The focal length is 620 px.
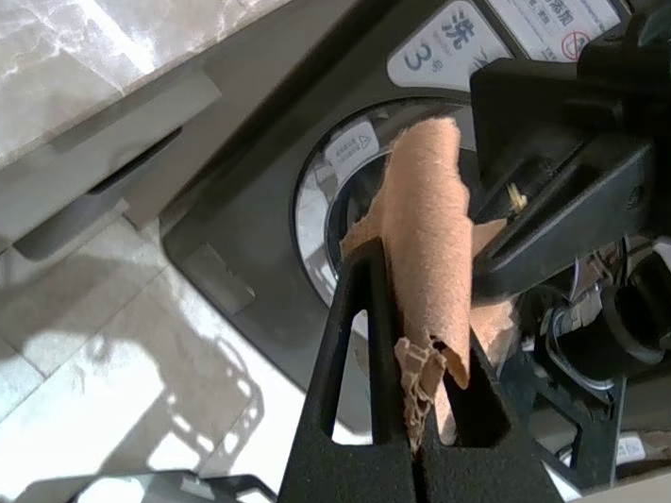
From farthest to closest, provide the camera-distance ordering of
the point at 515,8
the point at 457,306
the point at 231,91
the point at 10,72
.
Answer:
the point at 231,91
the point at 515,8
the point at 10,72
the point at 457,306

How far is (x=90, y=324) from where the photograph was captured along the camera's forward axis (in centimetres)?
122.4

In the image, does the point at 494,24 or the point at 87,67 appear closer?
the point at 87,67

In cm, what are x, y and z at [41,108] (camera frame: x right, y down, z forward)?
(-16.5, -8.0, 35.0)

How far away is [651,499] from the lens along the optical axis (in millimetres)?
315

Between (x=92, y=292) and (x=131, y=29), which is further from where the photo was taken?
(x=92, y=292)

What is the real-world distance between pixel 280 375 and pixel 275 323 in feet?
0.710

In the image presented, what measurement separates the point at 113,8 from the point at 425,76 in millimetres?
510

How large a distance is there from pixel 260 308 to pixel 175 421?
0.289 m

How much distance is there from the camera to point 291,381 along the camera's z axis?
1.454 meters

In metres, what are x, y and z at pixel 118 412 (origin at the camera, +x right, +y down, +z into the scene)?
(-0.423, 0.313, 1.178)

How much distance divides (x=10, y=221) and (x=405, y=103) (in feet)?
1.762

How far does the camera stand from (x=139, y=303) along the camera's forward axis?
131.1cm

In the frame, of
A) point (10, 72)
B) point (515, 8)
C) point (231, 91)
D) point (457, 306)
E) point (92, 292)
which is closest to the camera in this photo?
point (457, 306)

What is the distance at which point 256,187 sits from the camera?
1.081 m

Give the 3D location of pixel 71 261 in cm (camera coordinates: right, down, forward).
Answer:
(-54.2, 2.2, 126.0)

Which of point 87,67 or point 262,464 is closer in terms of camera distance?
point 87,67

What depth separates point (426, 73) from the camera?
0.839 m

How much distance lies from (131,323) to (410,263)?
1281 mm

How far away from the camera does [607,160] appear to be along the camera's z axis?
18.1 cm

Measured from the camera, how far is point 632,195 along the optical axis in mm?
191

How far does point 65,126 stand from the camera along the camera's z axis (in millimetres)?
357

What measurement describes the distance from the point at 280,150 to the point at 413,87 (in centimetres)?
25.9
